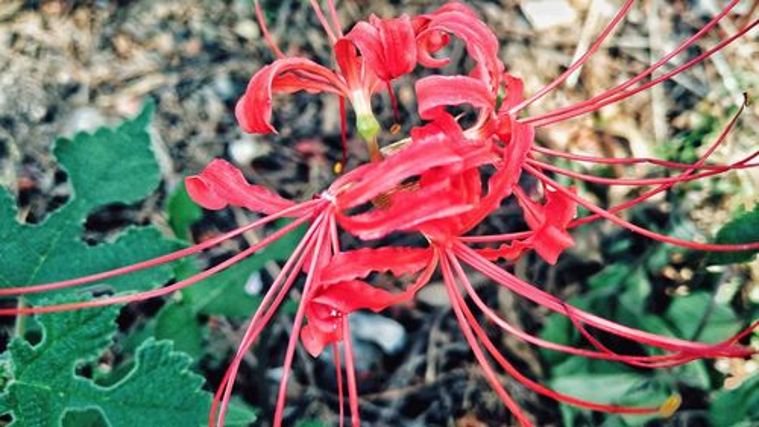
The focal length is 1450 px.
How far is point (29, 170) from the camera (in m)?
0.58
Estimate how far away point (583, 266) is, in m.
0.56
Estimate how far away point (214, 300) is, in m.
0.49
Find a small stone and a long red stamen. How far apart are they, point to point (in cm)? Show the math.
Small stone: at (378, 332), depth ≈ 56.1 cm
Long red stamen: at (557, 345), depth ≈ 37.6 cm
Difference across the image ≈ 4.8 cm
Depth difference = 56.1 - 37.6 = 18.5 cm
Straight-line distance = √(difference across the image² + depth difference²) = √(4.8² + 18.5²) = 19.1 cm
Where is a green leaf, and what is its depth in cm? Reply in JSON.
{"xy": [237, 278], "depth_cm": 49.5}
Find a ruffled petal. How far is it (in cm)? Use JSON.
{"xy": [406, 211], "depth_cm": 34.0}
